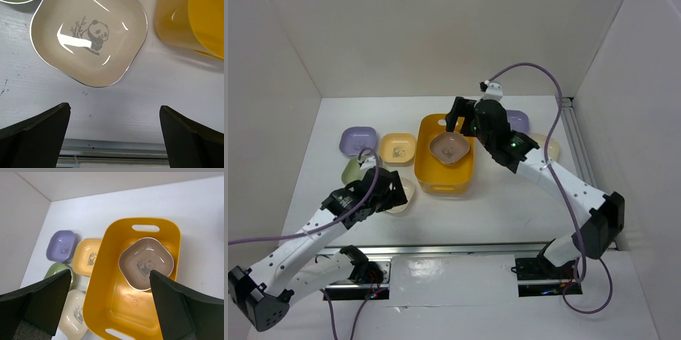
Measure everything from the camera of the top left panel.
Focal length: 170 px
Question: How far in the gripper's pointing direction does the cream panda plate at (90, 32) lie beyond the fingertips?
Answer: 15.0 centimeters

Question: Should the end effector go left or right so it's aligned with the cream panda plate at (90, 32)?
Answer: left

